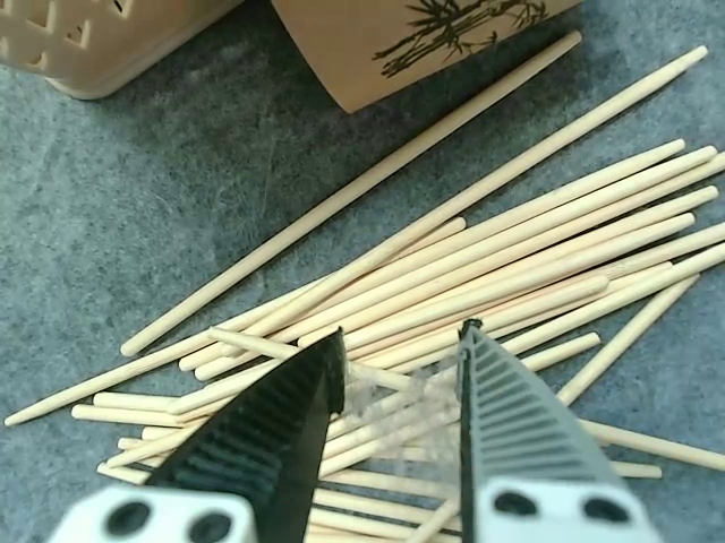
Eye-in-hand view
Farther one, the point at (x=547, y=266) or the point at (x=69, y=17)? Answer: the point at (x=547, y=266)
Verify: the point at (x=272, y=246) has smaller depth from the camera than the point at (x=240, y=417). Answer: no
I want to know how far the point at (x=411, y=354) is from the camera. Answer: ~7.0 inches
Where along the depth axis is the point at (x=694, y=377), counting from the camera? Answer: ~7.3 inches
How far into the scene is the point at (x=314, y=197), counting from the camera? Answer: ~7.2 inches
